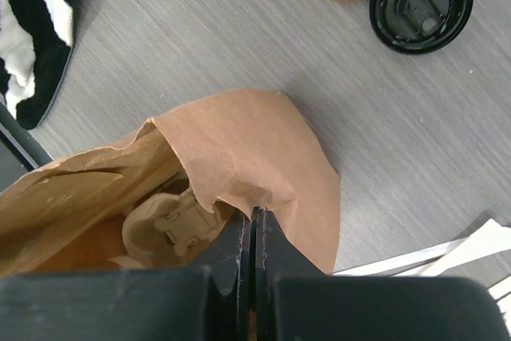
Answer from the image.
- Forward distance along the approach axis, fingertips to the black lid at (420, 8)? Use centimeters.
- Roughly 26.3 cm.
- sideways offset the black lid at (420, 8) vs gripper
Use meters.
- 0.153 m right.
